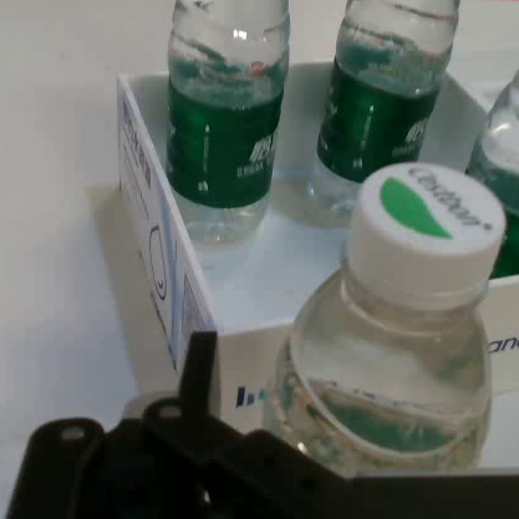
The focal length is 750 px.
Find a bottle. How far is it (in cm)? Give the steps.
Location: (228, 42)
Edge pixels: (170, 79), (283, 83)
Size in pixels = sqrt((283 - 170)^2 + (83 - 79)^2) = 113 px
Actual size: about 5.6 cm
Depth = focal length * actual size / size in pixels = 750 * 5.6 / 113 = 37.2 cm
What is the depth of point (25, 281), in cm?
39.8
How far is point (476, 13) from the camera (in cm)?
70.6
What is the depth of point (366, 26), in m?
0.378
